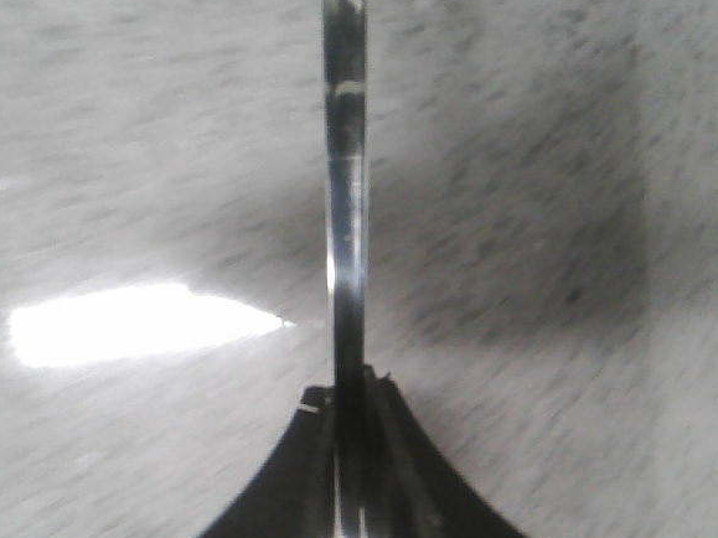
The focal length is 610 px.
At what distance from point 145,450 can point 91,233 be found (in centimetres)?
6.4

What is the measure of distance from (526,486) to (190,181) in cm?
12.7

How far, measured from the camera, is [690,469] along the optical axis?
180mm

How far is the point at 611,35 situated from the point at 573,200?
0.133ft

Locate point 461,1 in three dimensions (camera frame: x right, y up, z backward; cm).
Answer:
(2.5, 6.4, -14.8)

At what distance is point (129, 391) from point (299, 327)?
0.05 m

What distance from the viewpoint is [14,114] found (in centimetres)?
15.2

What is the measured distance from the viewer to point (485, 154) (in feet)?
0.52

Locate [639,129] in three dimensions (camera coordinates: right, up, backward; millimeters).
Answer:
(71, 35, -157)

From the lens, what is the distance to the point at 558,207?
0.529 ft

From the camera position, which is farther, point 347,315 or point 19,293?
point 19,293

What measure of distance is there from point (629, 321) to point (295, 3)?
120mm

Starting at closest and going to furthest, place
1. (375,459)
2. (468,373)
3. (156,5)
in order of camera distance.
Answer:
1. (375,459)
2. (156,5)
3. (468,373)

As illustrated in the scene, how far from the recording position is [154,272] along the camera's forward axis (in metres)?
0.16

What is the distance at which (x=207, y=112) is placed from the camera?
153 mm

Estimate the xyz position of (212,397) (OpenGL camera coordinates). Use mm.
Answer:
(-41, -36, -171)

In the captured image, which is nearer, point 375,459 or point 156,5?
point 375,459

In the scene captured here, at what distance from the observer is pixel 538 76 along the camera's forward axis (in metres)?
0.15

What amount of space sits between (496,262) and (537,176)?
0.02m

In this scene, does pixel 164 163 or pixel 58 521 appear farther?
pixel 58 521

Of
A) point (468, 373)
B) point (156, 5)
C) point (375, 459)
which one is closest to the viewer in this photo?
point (375, 459)

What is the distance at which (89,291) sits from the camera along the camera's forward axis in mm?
163

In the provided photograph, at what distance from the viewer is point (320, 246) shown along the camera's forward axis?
162 millimetres
